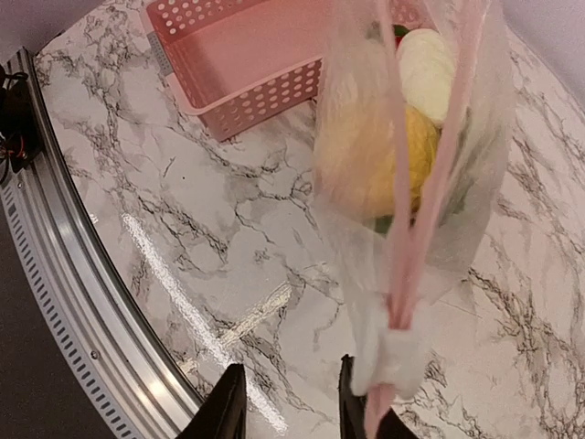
Which one is closer up, pixel column 212, row 12 or pixel column 318, row 300? pixel column 318, row 300
Pixel column 552, row 167 is how far from the camera? Answer in centimeters. Round it. Number only. 33
Where along the depth axis is pixel column 96, row 108, counting from the camera? Answer in centimeters. Round it. Number only. 37
What's the distance to pixel column 536, row 78 from the camera position? Answer in centimeters. Round it. Number only. 36
How much distance separates the camera from pixel column 203, row 400? Answer in centimeters. Round it. Number only. 29
Quick one: depth of pixel column 411, row 13? Answer in centimeters. Round it. Number only. 31
What distance is there between pixel column 411, row 13 and pixel column 318, row 300? Answer in centimeters. Round it. Number only. 36
